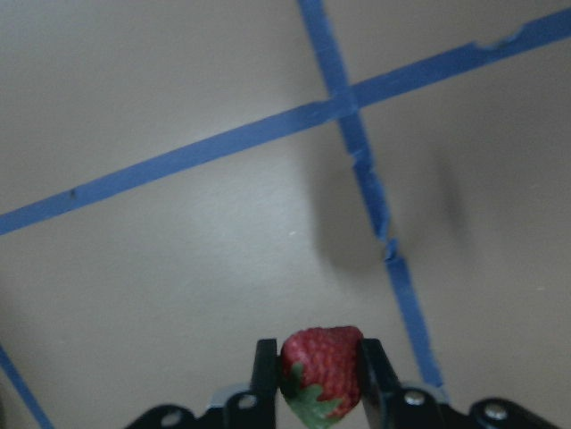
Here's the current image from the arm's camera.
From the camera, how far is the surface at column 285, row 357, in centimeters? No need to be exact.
Maybe 14 cm.

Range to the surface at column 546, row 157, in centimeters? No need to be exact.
I'd estimate 16 cm.

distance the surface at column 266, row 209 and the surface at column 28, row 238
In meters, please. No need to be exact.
Around 0.13 m.

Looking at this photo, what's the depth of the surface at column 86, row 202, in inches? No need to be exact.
Close to 8 in.

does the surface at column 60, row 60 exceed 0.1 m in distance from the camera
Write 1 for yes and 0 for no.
1

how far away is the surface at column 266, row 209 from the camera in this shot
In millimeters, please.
190 mm from the camera.

